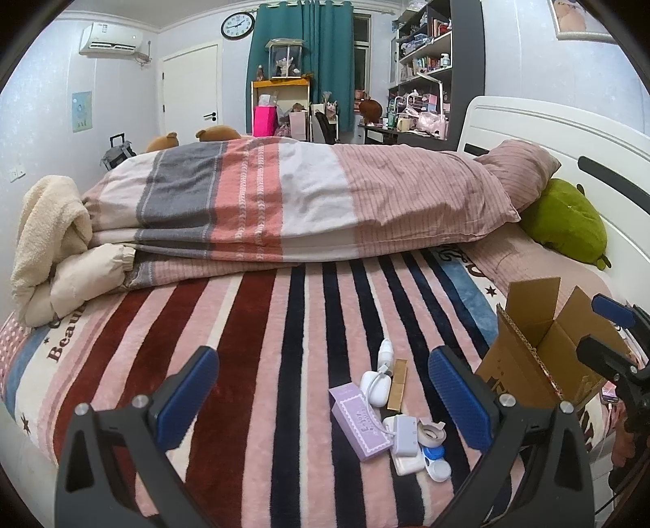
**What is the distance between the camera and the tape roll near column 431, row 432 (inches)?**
9.7 inches

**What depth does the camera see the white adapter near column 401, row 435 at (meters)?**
0.237 meters

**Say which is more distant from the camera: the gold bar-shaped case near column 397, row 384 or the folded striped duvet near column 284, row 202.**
the folded striped duvet

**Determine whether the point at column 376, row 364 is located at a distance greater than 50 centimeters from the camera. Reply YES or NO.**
NO

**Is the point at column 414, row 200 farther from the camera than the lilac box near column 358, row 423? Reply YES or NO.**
YES

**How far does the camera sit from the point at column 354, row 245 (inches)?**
21.5 inches

